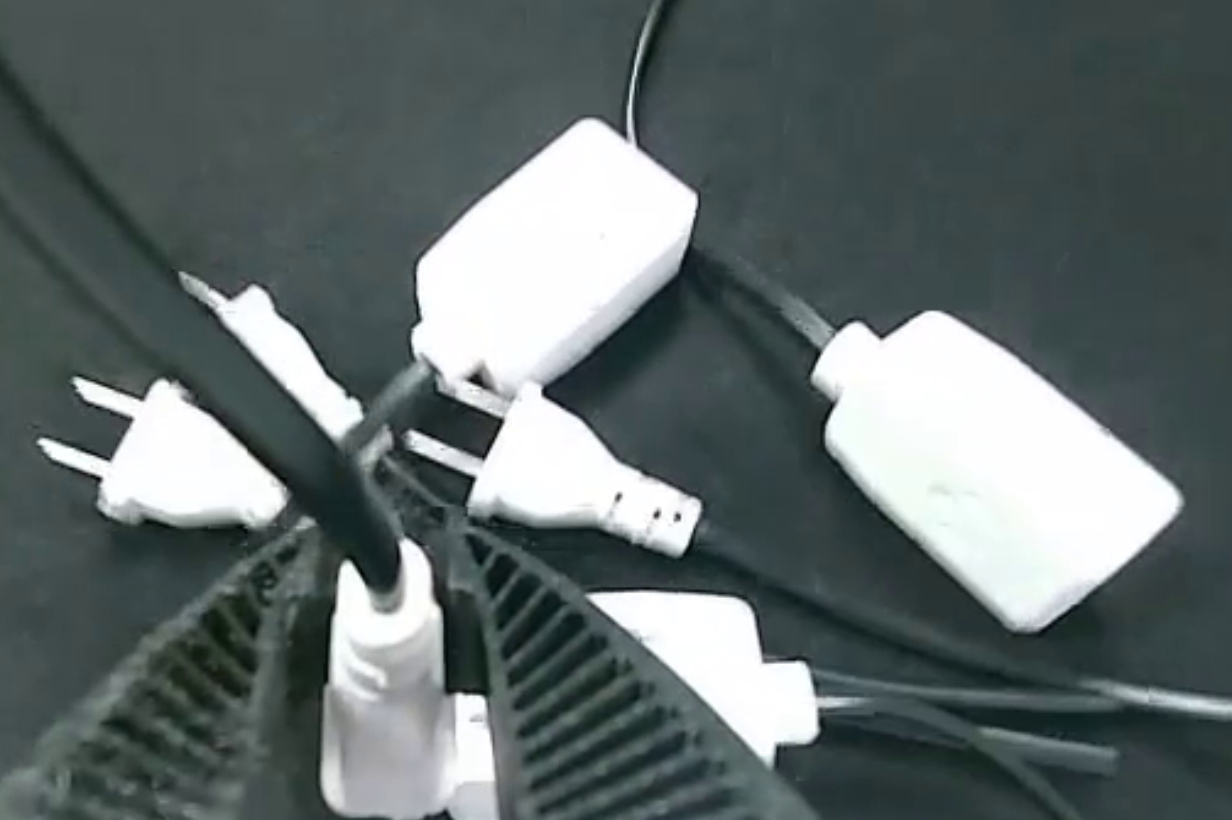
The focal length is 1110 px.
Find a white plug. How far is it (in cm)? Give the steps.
Location: (549, 263)
Edges: (434, 364), (660, 166)
Apparent size = √((660 - 434)² + (364 - 166)²) = 300 px
True size ≈ 5.7 cm
Depth = focal length · true size / apparent size = 1110 · 5.7 / 300 = 21.1 cm
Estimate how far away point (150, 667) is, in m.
0.101
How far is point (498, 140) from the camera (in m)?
0.235
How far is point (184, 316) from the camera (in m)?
0.076
